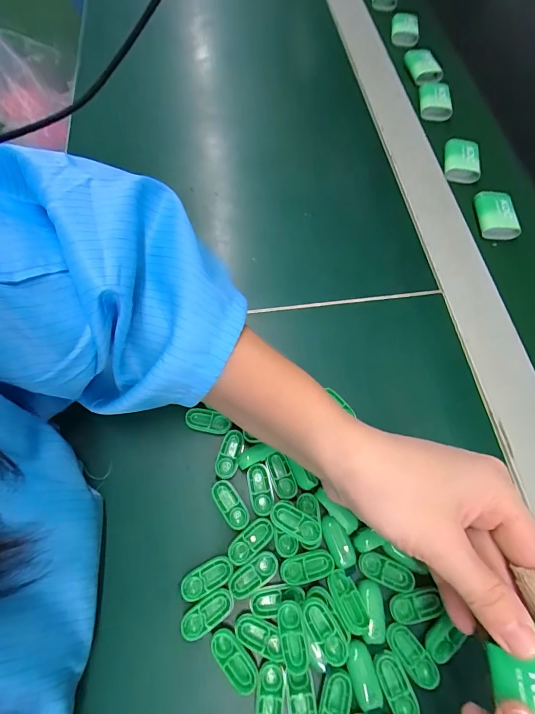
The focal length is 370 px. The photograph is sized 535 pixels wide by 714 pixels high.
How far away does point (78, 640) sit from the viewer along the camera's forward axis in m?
0.207

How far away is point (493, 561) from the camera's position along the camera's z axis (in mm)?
182

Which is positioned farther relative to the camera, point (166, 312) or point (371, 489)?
point (166, 312)

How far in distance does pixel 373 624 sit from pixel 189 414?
0.177 m

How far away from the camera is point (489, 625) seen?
0.162 metres

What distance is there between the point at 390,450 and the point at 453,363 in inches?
9.21

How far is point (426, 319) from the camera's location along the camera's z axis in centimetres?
34.9

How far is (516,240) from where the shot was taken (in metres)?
0.368

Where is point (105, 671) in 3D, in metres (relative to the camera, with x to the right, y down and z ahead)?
(-0.099, 0.191, 0.221)

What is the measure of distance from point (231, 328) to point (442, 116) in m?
0.414

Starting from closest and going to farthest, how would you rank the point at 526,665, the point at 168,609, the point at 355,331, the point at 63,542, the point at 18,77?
the point at 526,665, the point at 63,542, the point at 168,609, the point at 355,331, the point at 18,77

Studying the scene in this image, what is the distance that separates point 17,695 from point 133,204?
0.252 metres

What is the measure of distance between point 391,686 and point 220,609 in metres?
0.107

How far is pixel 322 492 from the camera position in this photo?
253 mm

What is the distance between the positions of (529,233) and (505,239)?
0.88 inches

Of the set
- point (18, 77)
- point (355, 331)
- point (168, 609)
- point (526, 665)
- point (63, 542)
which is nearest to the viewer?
point (526, 665)

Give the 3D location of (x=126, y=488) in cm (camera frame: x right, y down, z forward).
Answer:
(-10.2, 9.5, 26.1)

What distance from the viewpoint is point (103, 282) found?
0.190 m

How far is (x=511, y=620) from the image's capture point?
158mm

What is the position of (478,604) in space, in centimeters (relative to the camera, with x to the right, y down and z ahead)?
(9.2, 10.8, 16.3)

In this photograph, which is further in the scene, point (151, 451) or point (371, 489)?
point (151, 451)

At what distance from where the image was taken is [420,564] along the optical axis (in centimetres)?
24.1

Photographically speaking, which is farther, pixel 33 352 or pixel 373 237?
pixel 373 237
